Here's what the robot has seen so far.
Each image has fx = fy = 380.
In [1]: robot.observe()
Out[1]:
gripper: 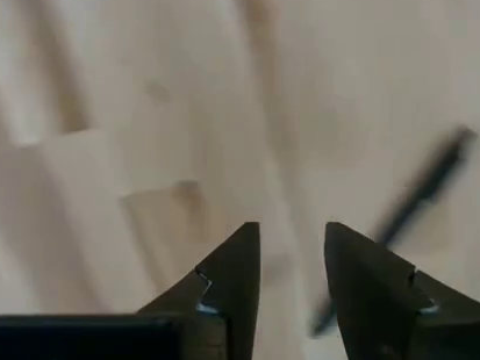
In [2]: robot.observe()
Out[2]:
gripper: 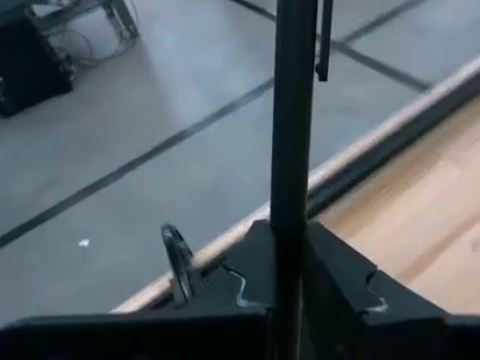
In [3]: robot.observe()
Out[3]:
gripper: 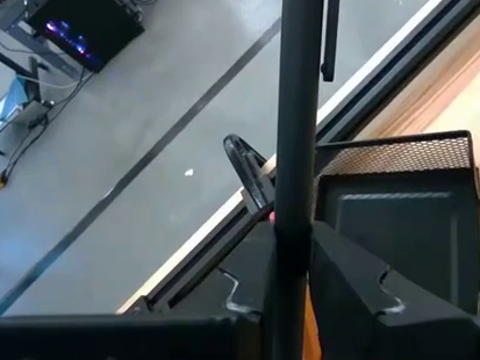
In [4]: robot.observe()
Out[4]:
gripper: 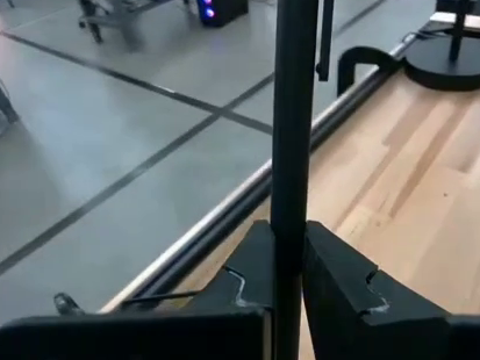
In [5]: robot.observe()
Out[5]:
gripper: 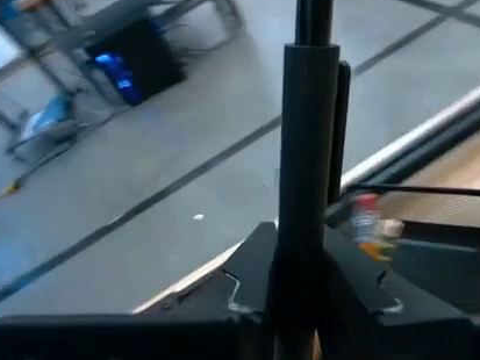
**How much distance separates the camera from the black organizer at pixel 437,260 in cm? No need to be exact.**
27

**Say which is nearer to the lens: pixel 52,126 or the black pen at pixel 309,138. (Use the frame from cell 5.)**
black pen at pixel 309,138

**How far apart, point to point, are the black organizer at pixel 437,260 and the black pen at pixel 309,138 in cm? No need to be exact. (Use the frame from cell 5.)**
25

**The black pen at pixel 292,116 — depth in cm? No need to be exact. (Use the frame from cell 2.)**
9

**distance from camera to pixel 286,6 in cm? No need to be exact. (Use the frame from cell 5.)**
283

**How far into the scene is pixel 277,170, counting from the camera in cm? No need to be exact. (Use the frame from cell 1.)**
22

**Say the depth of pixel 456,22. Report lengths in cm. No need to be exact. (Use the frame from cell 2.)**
208

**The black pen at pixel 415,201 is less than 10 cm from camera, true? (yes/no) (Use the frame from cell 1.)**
No

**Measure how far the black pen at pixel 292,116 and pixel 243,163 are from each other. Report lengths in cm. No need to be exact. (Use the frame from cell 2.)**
163

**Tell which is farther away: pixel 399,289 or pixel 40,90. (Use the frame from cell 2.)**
pixel 40,90

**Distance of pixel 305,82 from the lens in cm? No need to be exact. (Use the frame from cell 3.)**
9

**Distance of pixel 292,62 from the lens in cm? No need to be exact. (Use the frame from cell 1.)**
20

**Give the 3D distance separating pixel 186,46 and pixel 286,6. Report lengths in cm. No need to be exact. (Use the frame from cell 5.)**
83

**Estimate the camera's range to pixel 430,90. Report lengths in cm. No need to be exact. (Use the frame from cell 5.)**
165

